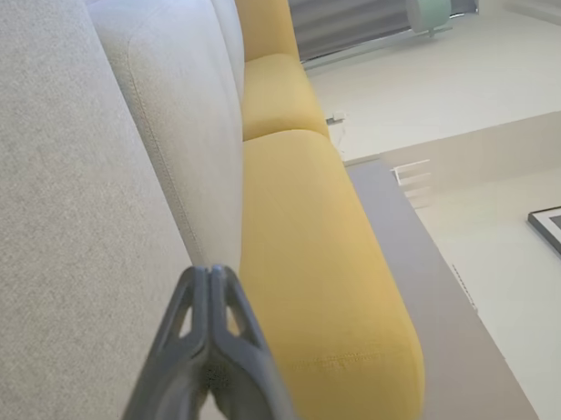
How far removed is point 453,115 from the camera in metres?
2.277

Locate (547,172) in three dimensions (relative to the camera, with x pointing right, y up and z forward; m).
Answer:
(1.182, 0.164, 2.199)

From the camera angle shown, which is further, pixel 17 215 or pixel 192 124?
pixel 192 124

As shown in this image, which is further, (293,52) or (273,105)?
(293,52)

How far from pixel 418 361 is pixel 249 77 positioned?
6.223 ft

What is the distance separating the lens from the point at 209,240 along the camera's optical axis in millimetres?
742

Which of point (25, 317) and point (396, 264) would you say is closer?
point (25, 317)

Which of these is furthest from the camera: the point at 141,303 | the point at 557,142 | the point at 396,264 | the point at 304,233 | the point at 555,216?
the point at 557,142

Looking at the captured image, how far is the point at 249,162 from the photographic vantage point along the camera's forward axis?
1556 mm

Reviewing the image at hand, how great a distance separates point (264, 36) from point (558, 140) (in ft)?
5.327

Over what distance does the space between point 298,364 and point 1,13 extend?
2.395ft

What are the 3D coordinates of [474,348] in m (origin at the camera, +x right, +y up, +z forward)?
(0.468, -0.340, 1.144)

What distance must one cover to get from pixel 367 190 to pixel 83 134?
1.677 metres

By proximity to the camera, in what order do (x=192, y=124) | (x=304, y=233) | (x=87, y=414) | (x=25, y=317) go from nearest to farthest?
(x=25, y=317)
(x=87, y=414)
(x=192, y=124)
(x=304, y=233)

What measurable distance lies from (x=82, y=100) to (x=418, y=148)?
1956 mm

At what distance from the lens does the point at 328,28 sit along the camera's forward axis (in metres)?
3.673

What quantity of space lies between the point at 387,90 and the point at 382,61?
0.581m

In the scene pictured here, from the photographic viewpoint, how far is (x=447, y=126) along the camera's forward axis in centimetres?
217.3

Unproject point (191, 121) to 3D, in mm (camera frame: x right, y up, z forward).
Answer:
(-145, 145, 724)

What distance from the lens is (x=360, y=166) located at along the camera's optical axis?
208.8 cm

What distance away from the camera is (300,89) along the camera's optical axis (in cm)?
215.3

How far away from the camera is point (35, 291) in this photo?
198mm

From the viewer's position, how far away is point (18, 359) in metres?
0.177
